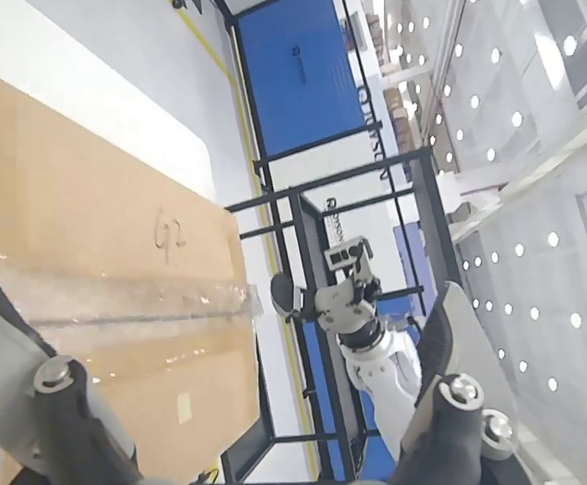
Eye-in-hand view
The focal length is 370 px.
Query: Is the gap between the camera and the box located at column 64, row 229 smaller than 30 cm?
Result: yep
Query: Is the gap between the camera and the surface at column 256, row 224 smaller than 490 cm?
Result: yep
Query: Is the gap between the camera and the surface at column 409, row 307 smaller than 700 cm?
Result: yep
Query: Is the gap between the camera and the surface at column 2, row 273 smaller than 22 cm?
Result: yep
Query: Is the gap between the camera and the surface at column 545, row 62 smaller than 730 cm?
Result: yep
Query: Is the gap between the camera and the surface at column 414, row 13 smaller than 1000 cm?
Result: yep
